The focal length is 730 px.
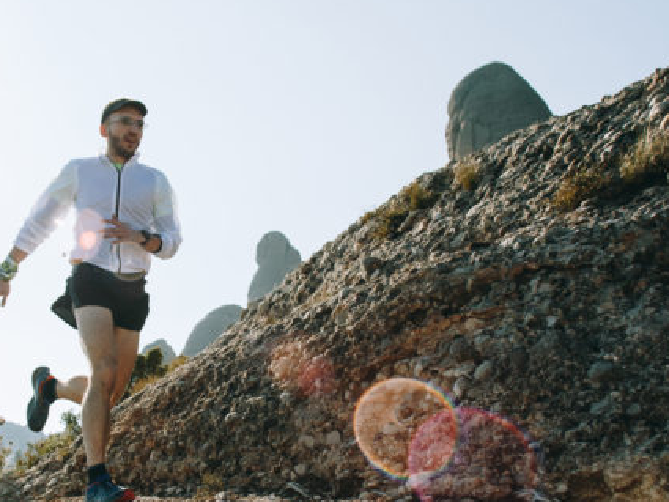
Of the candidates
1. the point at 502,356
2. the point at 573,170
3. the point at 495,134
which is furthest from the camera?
the point at 495,134

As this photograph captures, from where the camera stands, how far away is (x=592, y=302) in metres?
4.78

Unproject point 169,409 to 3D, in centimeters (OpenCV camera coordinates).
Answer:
(-146, 139, 608)

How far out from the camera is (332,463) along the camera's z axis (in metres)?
4.85

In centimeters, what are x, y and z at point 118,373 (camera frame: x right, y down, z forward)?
(-165, 94, 526)

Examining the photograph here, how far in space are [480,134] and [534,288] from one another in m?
43.8

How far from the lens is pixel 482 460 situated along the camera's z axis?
4.33 m

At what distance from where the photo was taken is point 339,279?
264 inches

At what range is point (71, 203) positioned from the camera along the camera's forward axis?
18.3 feet

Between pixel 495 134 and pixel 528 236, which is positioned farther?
pixel 495 134

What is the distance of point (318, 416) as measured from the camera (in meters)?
5.19

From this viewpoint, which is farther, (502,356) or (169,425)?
(169,425)

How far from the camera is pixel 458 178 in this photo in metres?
6.87

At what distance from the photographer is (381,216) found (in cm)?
731

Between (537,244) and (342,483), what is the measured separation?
6.91ft

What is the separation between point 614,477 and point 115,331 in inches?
135

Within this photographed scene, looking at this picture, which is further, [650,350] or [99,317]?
[99,317]

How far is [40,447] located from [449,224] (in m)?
4.75

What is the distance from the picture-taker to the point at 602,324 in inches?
183

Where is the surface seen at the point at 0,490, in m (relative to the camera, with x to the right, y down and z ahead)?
(-3.20, 2.29, 6.37)

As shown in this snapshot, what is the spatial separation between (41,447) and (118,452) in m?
1.70

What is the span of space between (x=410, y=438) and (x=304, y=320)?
1.73 m

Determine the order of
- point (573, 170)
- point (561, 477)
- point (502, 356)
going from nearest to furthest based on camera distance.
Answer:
point (561, 477) < point (502, 356) < point (573, 170)
